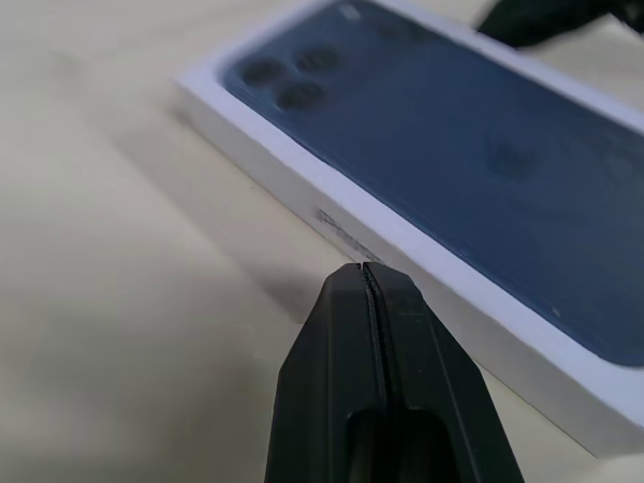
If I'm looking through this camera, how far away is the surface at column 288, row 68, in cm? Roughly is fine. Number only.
14
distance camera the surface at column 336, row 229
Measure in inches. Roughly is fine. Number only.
5
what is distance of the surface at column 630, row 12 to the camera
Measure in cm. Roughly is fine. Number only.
16
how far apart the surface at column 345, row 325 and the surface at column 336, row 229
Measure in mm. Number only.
63
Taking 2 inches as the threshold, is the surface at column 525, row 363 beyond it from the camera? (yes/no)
yes
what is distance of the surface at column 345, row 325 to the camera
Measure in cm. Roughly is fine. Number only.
7
